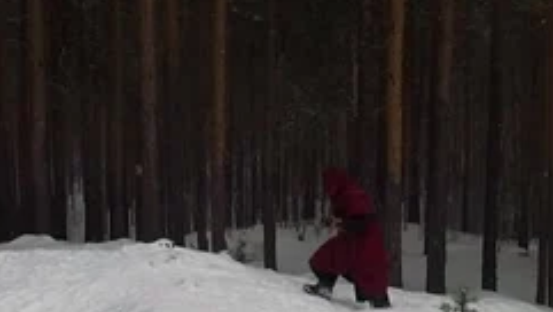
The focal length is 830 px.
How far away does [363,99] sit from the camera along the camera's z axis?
14.5 meters

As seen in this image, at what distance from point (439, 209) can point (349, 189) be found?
21.4 ft

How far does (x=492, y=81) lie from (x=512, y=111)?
48.8 ft

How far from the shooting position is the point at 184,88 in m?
22.3

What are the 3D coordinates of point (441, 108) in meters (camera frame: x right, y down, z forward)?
(2.72, -0.77, 13.68)

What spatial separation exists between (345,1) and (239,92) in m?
11.7

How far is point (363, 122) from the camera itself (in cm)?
1408

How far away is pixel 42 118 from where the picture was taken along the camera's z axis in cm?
1518

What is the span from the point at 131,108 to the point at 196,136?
1.85 m

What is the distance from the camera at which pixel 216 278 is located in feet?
25.8

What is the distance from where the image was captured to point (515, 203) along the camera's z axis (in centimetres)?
3053

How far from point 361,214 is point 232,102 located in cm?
1861

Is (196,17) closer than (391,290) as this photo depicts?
No

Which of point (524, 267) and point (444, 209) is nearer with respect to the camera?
point (444, 209)

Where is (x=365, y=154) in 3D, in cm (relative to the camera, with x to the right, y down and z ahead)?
(156, -1, 1444)

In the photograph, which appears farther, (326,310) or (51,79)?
(51,79)

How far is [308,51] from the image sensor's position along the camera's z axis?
2067cm

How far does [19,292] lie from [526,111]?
19.1 metres

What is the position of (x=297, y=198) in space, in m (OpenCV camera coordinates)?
(0.90, 1.88, 36.19)

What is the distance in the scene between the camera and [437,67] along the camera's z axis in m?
13.7

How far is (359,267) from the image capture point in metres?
8.20

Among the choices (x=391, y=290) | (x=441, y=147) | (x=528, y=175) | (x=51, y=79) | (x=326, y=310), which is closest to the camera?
(x=326, y=310)

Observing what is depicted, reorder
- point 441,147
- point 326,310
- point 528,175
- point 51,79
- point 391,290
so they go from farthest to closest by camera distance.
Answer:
1. point 528,175
2. point 51,79
3. point 441,147
4. point 391,290
5. point 326,310
